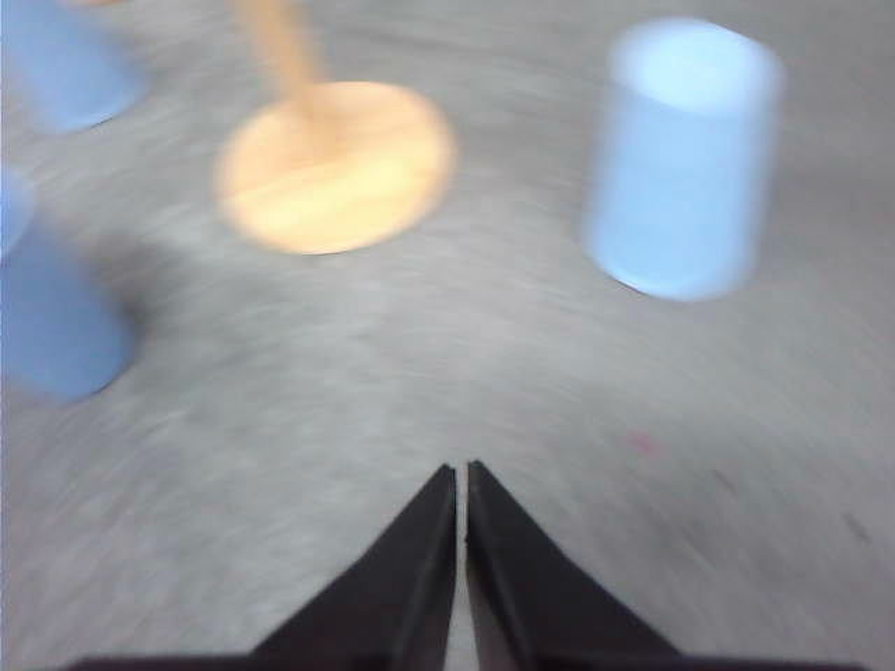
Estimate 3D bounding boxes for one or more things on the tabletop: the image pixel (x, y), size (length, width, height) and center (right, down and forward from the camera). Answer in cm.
- blue cup: [680, 185]; [23.4, 10.5, 10.9]; [14.0, -14.6, 34.5] cm

